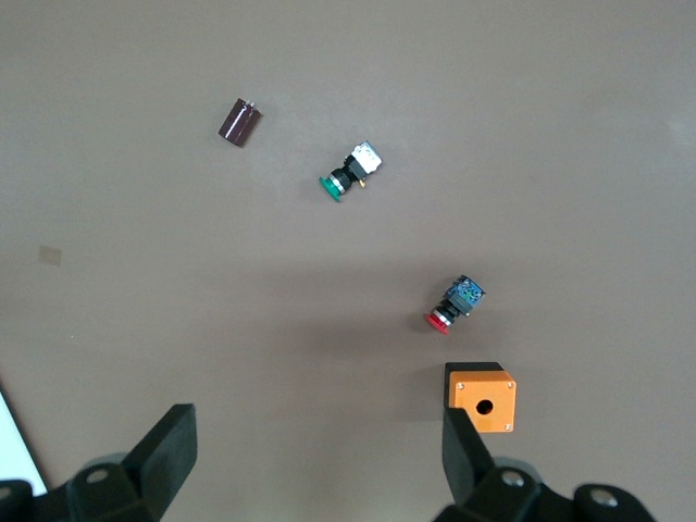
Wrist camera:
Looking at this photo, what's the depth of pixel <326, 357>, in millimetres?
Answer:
589
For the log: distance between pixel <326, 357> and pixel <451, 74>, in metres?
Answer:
0.41
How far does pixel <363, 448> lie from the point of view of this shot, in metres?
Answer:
0.61
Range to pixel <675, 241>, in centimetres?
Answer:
56
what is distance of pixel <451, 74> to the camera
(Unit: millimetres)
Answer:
526
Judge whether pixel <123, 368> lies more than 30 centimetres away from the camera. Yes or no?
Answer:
Yes
